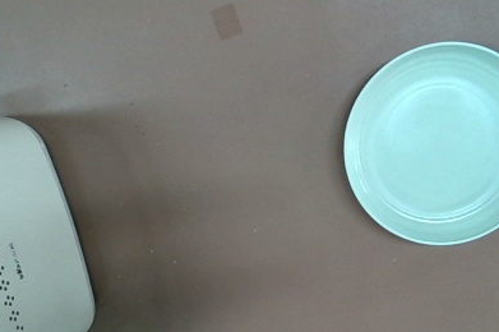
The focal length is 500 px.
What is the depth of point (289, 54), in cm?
49.0
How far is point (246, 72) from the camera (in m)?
0.494
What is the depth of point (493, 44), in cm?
48.4
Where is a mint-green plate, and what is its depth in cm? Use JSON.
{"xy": [448, 132], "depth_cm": 49.6}
